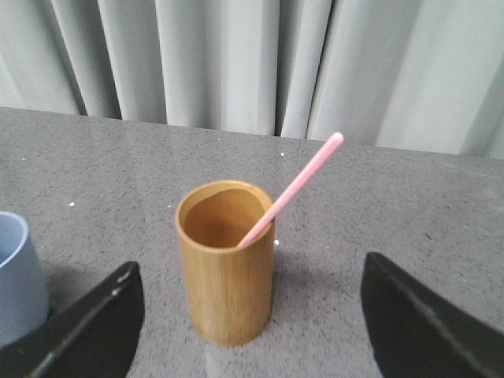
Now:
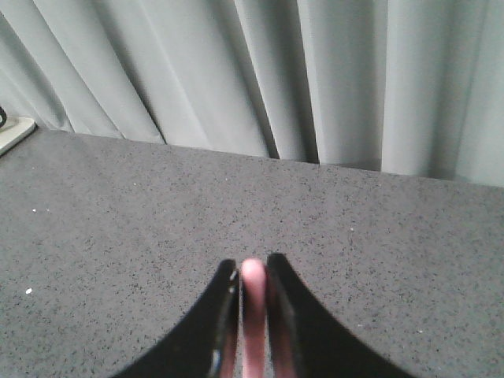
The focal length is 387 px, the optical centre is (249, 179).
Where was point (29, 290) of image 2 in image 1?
out of view
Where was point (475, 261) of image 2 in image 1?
[210, 169]
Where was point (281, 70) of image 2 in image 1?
[83, 37]
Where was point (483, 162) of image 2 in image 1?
[229, 117]
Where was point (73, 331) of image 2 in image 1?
out of view
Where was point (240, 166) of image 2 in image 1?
[50, 119]
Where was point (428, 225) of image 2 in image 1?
[187, 153]
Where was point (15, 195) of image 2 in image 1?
out of view
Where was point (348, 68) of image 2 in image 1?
[134, 40]
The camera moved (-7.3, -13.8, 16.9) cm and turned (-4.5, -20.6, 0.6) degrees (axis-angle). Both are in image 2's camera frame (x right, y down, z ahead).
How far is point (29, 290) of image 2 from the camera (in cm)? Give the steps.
Same point in image 1: out of view, so can't triangulate
Depth: about 48.2 cm
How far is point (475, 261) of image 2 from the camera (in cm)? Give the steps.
Same point in image 1: (210, 169)
Lens distortion: small
With the camera's turn undone = (210, 169) rotated by (4.5, 20.6, -0.6) degrees = (352, 137)
Parallax in y = 137 - 261 = -124 px
Pixels from centre = 137 - 179 = -42 px
Depth = (focal length * move down - pixels from centre * move ahead) / parallax = (387 * (-13.8) - (-42) * 16.9) / (-124) = (-5340.6 - (-709.8)) / (-124) = -4630.8 / (-124) = 37.3 cm
